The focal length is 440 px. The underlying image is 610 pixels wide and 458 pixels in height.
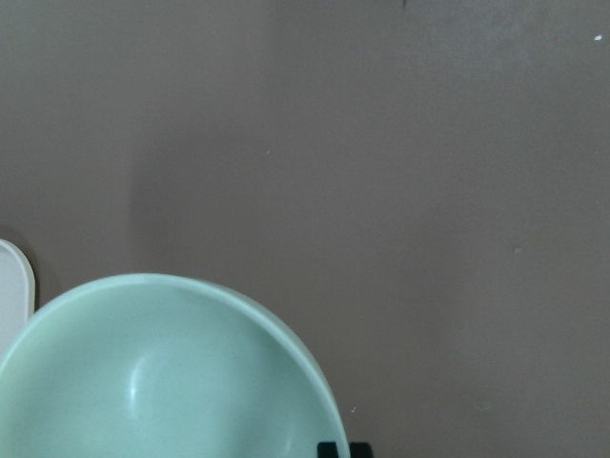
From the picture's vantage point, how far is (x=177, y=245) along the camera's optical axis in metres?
0.30

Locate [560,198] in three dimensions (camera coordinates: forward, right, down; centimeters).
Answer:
(24.5, 14.2, -1.6)

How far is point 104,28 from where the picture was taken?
0.30 m

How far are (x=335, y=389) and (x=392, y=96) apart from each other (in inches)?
7.23

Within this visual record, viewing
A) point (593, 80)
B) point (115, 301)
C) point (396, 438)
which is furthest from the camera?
point (396, 438)

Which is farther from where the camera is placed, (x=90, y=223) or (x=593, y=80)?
(x=90, y=223)

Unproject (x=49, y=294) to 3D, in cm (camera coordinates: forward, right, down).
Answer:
(32.4, -18.9, 4.9)

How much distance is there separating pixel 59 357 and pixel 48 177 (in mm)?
182

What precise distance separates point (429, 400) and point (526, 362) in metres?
0.06

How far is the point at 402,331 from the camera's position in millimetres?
267

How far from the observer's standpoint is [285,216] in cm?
28.1

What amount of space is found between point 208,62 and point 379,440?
264 millimetres

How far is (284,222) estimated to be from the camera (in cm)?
28.1

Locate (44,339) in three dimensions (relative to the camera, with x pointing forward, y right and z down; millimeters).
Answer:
(183, -109, 46)

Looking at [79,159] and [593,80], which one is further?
[79,159]

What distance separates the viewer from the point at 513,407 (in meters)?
0.26

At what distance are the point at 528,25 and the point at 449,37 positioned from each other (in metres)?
0.04

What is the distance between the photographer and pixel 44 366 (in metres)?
0.18

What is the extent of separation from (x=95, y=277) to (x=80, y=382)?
139mm

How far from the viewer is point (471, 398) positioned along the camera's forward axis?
0.853 ft

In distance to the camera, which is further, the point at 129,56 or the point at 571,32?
the point at 129,56

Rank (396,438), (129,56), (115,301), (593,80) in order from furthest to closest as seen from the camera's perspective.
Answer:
(129,56) > (396,438) > (593,80) > (115,301)

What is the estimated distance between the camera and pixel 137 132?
11.89 inches
